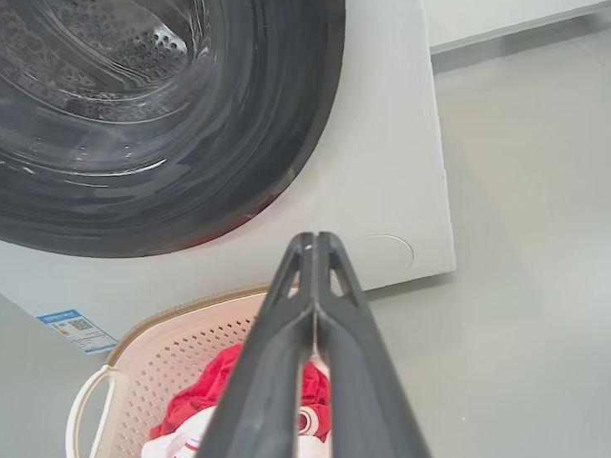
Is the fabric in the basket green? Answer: No, the fabric is red and white.
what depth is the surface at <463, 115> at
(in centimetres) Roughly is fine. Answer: 93 centimeters.
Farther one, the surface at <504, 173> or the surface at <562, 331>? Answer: The surface at <504, 173>.
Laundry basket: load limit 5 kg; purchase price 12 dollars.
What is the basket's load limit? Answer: The basket's load limit is 5 kg.
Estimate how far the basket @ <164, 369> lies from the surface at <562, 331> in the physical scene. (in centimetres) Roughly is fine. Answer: 51 centimeters.
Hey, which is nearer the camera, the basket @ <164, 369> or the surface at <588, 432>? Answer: The surface at <588, 432>.
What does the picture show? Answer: A gripper is held over a laundry basket with red and white fabric in it, in front of a white front-loading washing machine.
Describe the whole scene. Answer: A white front-loading washing machine with a dark round door rim stands on a pale grey floor. In front of it is a pale perforated basket with a tan rim, holding red and white cloth items. A grey gripper reaches in from the bottom edge of the view.
